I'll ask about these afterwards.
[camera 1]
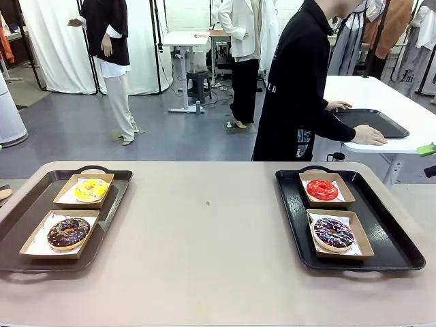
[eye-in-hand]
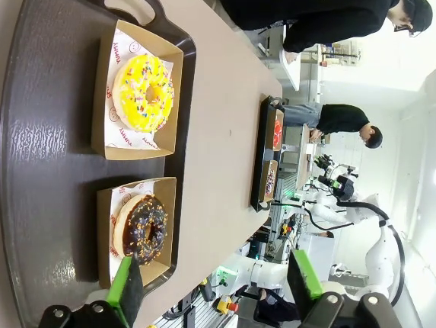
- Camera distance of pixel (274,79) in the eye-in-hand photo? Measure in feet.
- The depth is 3.3 ft.
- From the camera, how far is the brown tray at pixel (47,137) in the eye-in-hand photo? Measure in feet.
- 0.8 ft.
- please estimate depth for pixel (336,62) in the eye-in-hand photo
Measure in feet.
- That's 13.9 ft.
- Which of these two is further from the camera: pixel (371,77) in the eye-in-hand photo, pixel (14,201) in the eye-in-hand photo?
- That would be pixel (371,77) in the eye-in-hand photo.
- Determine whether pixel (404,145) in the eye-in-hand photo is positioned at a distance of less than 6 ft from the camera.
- No.
